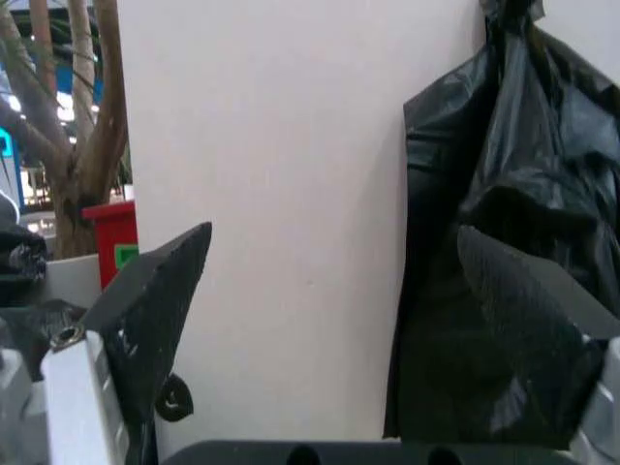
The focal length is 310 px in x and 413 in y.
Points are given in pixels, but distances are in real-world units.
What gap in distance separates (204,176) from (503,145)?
422 mm

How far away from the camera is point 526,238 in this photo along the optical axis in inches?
16.40

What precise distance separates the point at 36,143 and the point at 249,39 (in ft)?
2.235

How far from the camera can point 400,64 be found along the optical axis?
0.457m

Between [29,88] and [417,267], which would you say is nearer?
[417,267]

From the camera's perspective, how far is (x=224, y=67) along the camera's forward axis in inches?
18.12

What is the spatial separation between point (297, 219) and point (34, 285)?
1.865 ft

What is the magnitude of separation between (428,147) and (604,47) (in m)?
0.296

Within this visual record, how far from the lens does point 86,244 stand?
0.790 metres

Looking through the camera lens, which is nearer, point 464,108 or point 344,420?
point 464,108

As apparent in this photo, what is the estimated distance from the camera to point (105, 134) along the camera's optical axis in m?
0.796

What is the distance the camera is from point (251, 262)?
1.628 ft

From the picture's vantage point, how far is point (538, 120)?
0.413m

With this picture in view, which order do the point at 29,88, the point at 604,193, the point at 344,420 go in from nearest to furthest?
the point at 604,193 → the point at 344,420 → the point at 29,88

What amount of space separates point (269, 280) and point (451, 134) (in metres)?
0.305

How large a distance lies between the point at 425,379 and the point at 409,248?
0.501 ft

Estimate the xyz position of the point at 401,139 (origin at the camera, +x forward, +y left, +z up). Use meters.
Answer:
(0.470, -0.139, 0.108)

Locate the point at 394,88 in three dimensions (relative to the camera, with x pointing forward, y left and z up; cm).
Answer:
(46.1, -12.7, 16.1)

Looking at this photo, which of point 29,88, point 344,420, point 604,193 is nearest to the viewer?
point 604,193

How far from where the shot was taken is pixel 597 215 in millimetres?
398

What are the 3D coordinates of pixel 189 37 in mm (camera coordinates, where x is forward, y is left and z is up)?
(455, 174, 216)

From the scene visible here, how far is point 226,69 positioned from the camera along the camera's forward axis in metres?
0.461

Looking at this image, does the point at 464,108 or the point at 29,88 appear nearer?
the point at 464,108
